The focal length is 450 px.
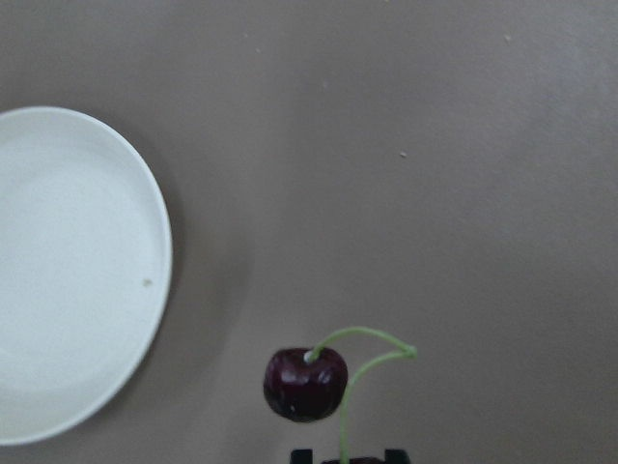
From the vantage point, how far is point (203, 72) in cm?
30.3

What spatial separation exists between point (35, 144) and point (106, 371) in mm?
158

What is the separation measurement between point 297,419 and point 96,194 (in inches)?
8.30

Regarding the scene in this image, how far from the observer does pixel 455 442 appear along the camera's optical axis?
23.3cm

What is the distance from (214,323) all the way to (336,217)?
0.318 ft

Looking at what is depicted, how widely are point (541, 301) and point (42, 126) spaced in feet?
1.05

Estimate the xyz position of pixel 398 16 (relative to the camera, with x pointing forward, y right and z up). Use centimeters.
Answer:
(28.6, 5.6, 13.7)

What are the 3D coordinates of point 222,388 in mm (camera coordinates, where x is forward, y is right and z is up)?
(259, -51, -91)

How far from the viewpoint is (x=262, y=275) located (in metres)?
0.27

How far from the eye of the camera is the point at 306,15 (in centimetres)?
29.8

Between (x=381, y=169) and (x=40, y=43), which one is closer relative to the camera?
(x=381, y=169)

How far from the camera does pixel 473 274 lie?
248 millimetres

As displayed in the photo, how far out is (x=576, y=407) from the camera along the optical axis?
0.741 ft

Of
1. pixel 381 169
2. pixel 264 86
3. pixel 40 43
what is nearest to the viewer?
pixel 381 169

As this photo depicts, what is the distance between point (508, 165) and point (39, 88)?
1.069 feet

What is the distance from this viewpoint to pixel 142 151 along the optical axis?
0.30 metres

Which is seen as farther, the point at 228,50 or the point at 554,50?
the point at 228,50

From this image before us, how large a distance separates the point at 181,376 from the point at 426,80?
0.23 meters

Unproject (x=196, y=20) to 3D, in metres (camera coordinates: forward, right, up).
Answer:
(0.312, -0.080, 0.147)

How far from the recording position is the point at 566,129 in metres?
0.25

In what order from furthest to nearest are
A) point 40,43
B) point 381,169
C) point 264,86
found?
1. point 40,43
2. point 264,86
3. point 381,169

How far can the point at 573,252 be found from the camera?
24.0 centimetres
